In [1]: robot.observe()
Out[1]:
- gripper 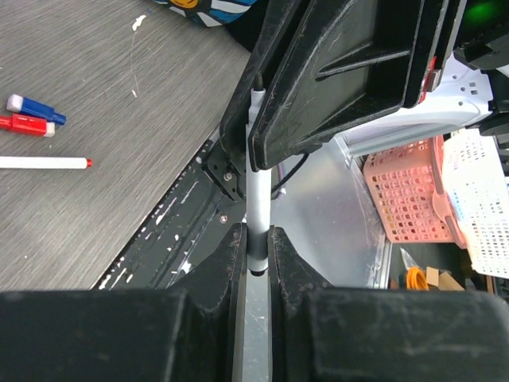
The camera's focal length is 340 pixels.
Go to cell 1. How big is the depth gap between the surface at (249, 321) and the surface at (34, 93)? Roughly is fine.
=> I'd say 14cm.
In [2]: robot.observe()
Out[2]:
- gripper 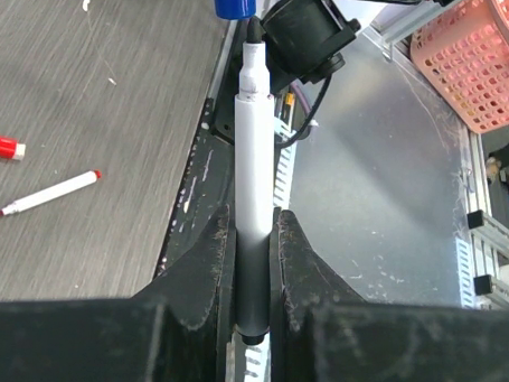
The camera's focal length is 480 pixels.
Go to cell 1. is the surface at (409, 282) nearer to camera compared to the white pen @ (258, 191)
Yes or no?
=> No.
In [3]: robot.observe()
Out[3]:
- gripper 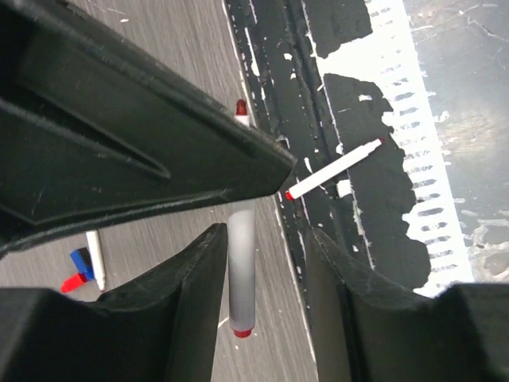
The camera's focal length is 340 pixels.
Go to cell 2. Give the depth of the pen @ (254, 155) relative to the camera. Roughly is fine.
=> Somewhere near 12cm.
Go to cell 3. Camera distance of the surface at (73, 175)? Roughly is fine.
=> It's roughly 10cm from the lens.
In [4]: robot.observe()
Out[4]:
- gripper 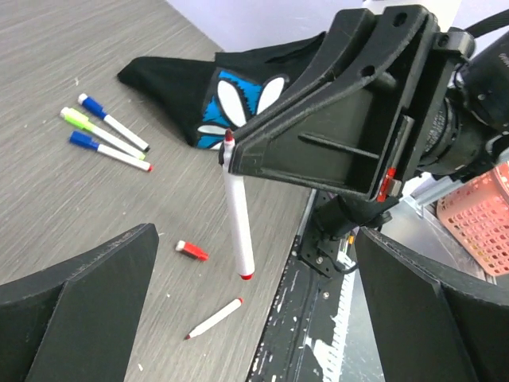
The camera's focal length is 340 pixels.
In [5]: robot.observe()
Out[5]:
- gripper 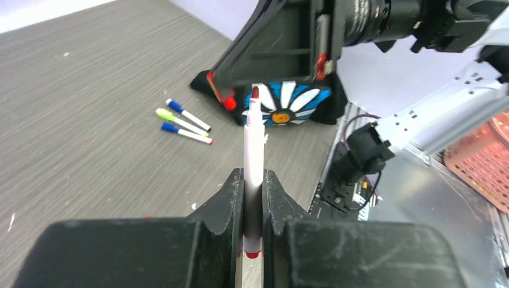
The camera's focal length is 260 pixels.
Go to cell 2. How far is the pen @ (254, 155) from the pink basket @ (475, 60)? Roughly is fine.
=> About 81cm.
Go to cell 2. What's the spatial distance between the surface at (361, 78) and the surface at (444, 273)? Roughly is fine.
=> My estimate is 31cm.
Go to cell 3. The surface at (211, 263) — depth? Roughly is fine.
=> 11cm.
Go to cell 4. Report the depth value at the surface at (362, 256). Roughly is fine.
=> Depth: 14cm.
